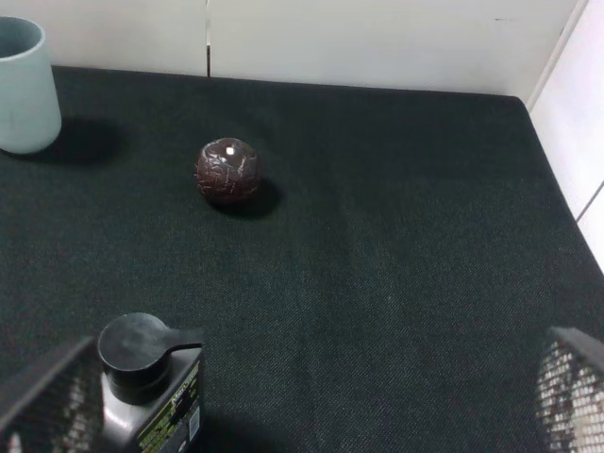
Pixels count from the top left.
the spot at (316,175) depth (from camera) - 560 millimetres
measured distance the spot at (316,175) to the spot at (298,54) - 166 millimetres
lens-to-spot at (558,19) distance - 630 millimetres
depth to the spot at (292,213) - 520 millimetres
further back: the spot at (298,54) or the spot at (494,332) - the spot at (298,54)
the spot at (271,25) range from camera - 618 millimetres
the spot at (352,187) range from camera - 554 millimetres
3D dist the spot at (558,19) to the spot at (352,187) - 305 millimetres
